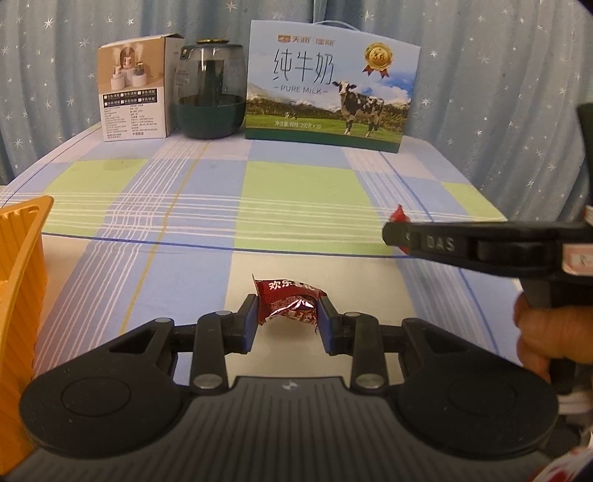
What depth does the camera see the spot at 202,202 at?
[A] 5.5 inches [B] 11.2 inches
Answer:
B
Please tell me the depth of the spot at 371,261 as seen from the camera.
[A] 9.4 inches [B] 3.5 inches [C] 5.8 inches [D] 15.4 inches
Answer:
A
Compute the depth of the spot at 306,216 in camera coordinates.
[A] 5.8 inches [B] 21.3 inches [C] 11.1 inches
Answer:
C
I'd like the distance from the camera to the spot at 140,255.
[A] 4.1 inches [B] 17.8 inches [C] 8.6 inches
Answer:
C
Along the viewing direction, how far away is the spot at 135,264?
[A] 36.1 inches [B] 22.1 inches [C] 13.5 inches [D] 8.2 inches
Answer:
D
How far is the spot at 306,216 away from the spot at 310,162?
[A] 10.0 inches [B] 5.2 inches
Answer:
B
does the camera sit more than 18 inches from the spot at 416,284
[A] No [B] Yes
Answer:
A
